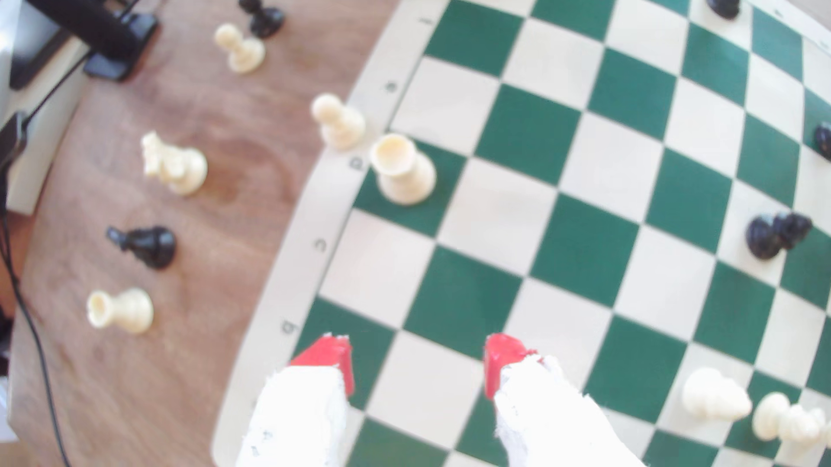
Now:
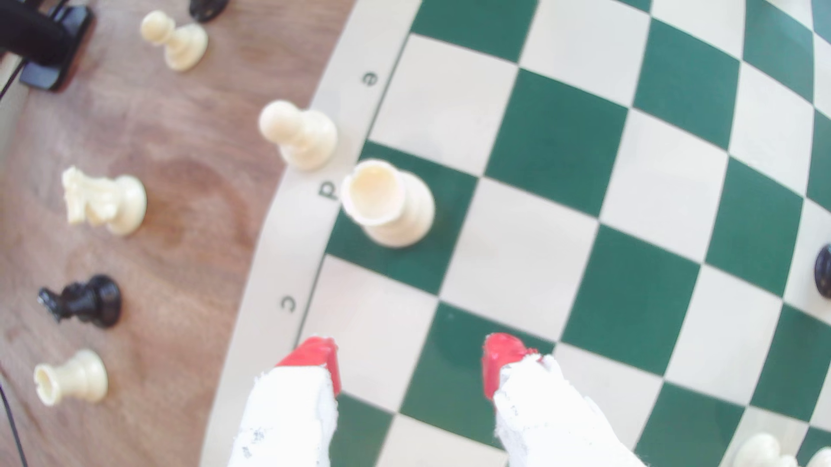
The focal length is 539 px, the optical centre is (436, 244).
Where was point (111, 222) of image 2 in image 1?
[176, 182]
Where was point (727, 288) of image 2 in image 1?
[666, 244]
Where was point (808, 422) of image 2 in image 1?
[752, 365]
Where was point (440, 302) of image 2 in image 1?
[437, 245]
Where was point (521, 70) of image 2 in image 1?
[502, 84]
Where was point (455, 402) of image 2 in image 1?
[445, 324]
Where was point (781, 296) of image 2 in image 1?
[714, 254]
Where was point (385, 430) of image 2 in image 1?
[389, 344]
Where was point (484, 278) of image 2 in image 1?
[471, 228]
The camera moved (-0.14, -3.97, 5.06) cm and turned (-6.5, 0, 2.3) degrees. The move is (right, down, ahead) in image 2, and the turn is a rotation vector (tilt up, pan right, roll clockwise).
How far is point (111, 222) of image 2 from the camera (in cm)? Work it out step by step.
Same point in image 1: (176, 182)
Lens distortion: too large to triangulate
Depth by eye ~ 15.8 cm
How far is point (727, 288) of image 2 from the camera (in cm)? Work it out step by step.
Same point in image 1: (666, 244)
Lens distortion: too large to triangulate
Depth by eye ~ 14.5 cm
